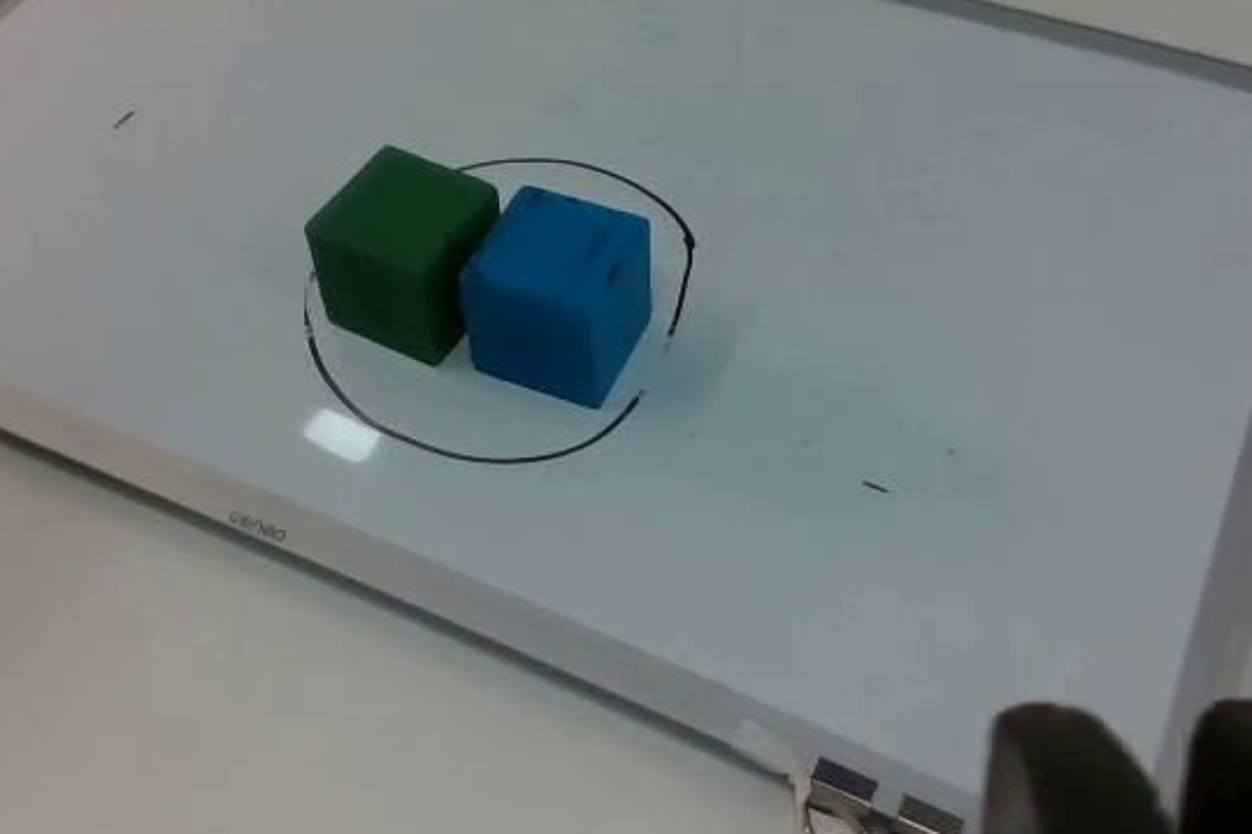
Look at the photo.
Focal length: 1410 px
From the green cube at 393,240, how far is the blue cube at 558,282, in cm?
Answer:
about 6.0 centimetres
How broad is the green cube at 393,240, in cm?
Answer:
about 5.5 centimetres
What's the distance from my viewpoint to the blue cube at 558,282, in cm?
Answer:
about 46.1 centimetres
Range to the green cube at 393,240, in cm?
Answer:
about 47.7 centimetres
